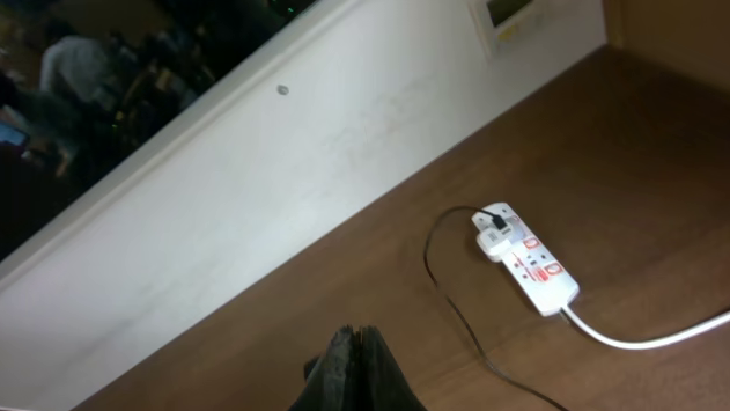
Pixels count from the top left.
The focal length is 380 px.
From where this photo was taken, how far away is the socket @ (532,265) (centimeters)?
56.6
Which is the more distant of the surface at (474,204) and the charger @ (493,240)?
surface at (474,204)
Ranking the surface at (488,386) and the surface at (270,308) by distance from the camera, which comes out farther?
surface at (270,308)
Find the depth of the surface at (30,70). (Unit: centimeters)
55.4
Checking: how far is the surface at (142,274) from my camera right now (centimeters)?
78.4
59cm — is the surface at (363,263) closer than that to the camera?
No
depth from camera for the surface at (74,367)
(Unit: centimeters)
89.0
